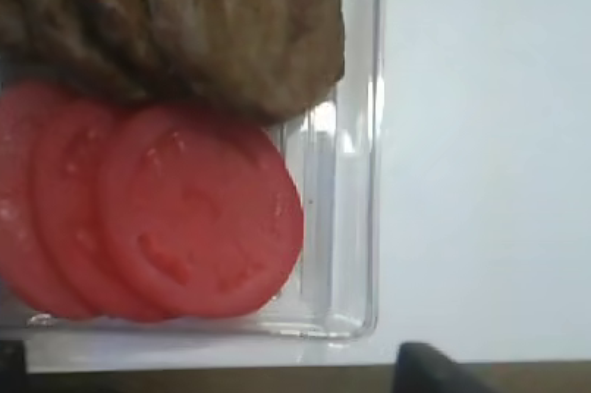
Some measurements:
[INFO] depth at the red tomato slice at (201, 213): 24.9 cm
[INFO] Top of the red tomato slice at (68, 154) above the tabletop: 5.6 cm
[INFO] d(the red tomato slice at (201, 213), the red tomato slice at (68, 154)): 5.0 cm
